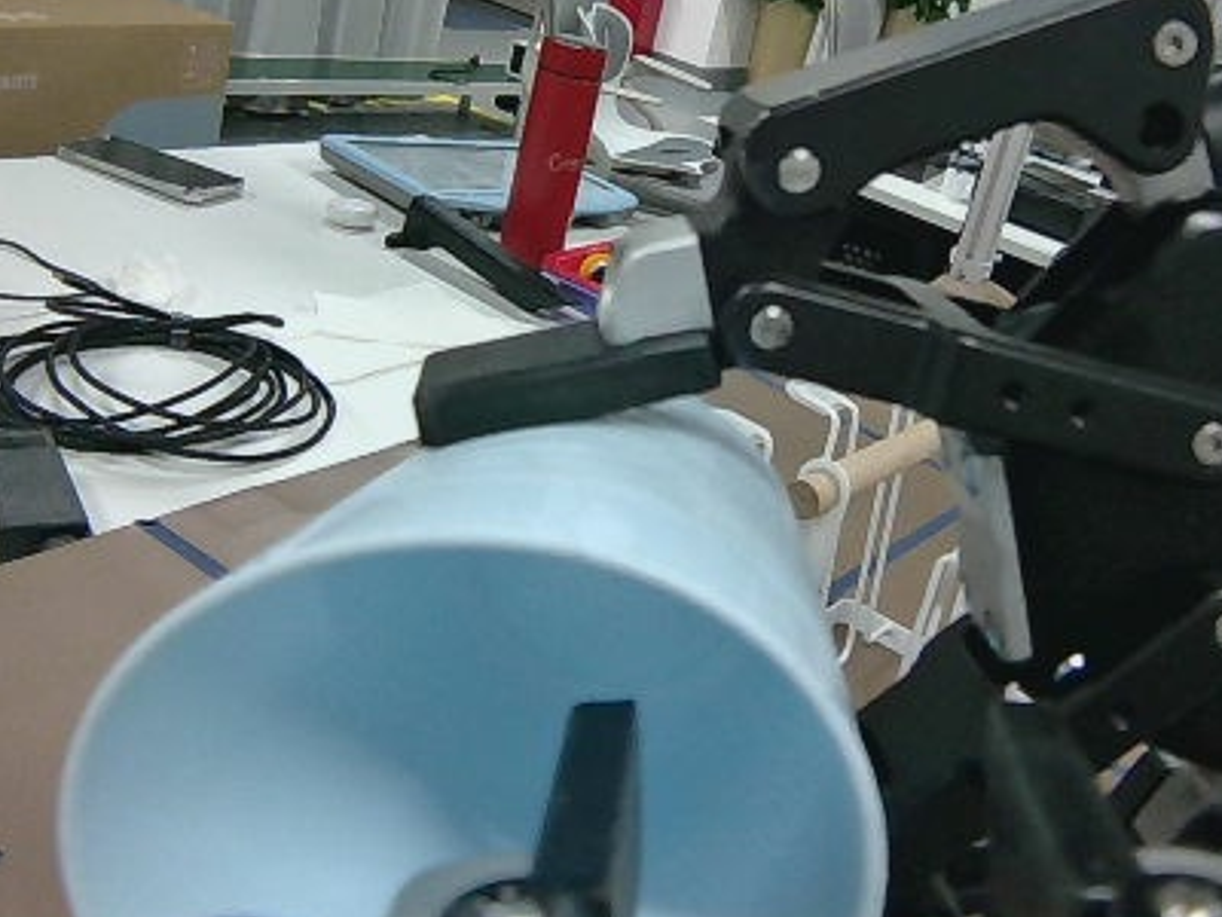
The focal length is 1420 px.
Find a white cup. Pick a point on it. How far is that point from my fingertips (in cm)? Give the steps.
Where the fingertips would meet: at (838, 780), depth ~ 16.0 cm
White cup: at (331, 738), depth ~ 16.8 cm
Forward = object depth - fingertip depth = 16.8 - 16.0 = 0.8 cm
Right of the fingertips ~ -5.9 cm
Down from the fingertips ~ -0.2 cm
Total distance = sqrt(forward**2 + right**2 + down**2) = sqrt(0.8**2 + (-5.9)**2 + (-0.2)**2) = 6.0 cm
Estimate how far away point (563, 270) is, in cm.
130.3
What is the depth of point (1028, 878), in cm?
14.1
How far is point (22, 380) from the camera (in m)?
0.91
